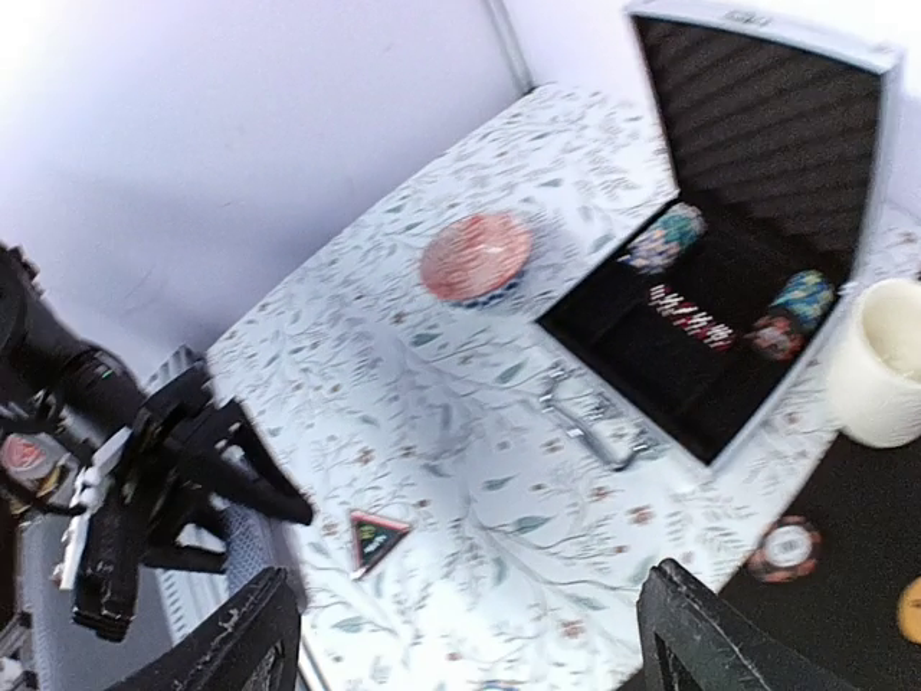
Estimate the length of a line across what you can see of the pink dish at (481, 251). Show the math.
Real size ≈ 11.5 cm
Opposite edges: (422, 276), (530, 236)
Size in the image = √((530 − 422)² + (276 − 236)²) = 115 px
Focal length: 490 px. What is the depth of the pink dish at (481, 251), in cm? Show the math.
Distance = focal length × real size / size in the image = 490 × 11.5 / 115 = 49.0 cm
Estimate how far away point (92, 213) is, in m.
0.53
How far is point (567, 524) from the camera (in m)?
0.34
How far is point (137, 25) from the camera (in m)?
0.43
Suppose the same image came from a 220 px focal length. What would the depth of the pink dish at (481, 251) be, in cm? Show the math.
Distance = focal length × real size / size in the image = 220 × 11.5 / 115 = 22.0 cm
